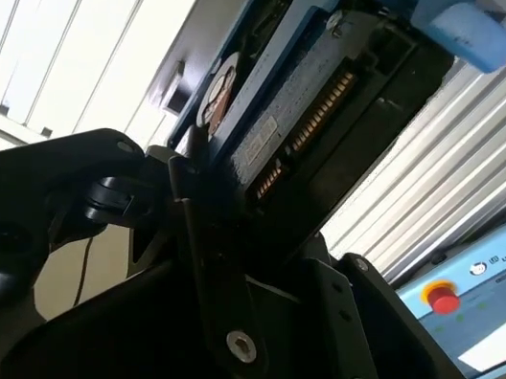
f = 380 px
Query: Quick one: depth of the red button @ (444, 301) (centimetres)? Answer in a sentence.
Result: From where the picture was taken, the red button @ (444, 301) is about 39.9 cm away.
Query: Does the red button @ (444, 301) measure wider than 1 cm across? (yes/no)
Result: Yes
